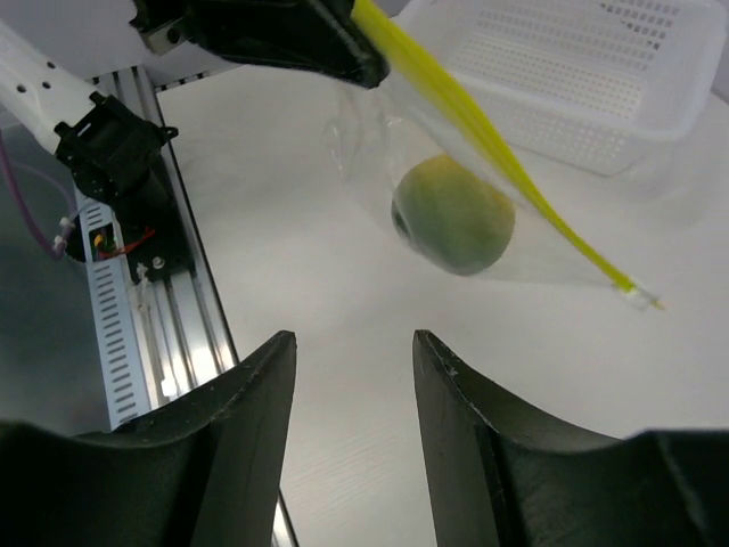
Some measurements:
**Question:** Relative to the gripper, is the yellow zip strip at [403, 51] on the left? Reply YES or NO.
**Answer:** NO

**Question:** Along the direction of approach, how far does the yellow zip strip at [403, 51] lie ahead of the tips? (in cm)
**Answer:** That'd be 6.7 centimeters.

